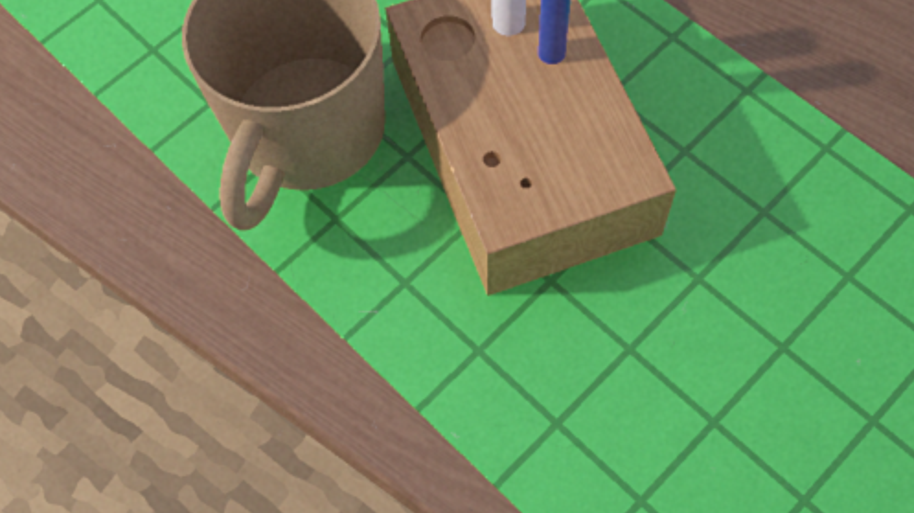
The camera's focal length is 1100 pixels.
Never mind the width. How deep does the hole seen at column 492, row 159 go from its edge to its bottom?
0.6 centimetres
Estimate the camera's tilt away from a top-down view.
25°
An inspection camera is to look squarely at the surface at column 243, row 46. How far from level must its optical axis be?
4°
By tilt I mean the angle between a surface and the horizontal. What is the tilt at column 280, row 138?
87°
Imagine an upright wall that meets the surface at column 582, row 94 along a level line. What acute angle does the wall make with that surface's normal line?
0°
